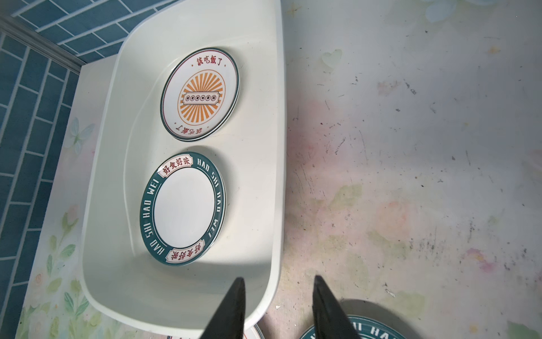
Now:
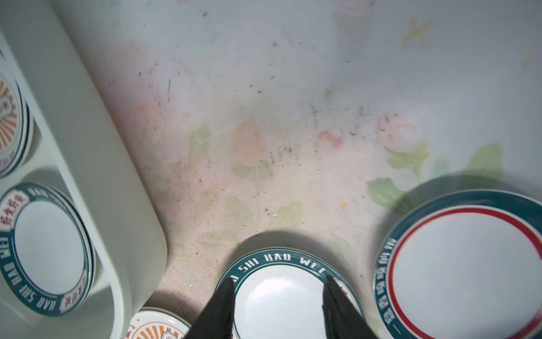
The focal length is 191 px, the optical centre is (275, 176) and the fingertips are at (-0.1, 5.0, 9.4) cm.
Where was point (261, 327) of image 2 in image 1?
out of view
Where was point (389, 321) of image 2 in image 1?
out of view
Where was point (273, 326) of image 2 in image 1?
out of view
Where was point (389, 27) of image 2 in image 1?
out of view
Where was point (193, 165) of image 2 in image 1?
[332, 210]
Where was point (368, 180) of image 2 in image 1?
[510, 320]
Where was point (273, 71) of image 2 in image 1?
[442, 177]
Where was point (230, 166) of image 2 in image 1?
[367, 229]
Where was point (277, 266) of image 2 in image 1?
out of view
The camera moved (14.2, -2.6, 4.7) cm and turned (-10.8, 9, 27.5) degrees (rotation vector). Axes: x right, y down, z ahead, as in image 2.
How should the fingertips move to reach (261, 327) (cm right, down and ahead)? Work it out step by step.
In image 1: out of view, so can't triangulate
Depth: about 23.7 cm
Right of the camera: about -1.8 cm
Down from the camera: about 17.4 cm
Offset = (right, down, depth) - fingertips = (-1.8, 17.4, 23.7) - (-0.1, 5.0, 9.4) = (-1.7, 12.4, 14.3) cm
If I closed now, would that point be between the fingertips? no
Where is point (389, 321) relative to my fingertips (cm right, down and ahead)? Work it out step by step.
In image 1: out of view, so can't triangulate
Depth: about 19.9 cm
Right of the camera: about 12.0 cm
Down from the camera: about 14.1 cm
Offset = (right, down, depth) - fingertips = (12.0, 14.1, 19.9) - (-0.1, 5.0, 9.4) = (12.1, 9.1, 10.5) cm
If I closed now, would that point be between the fingertips? no
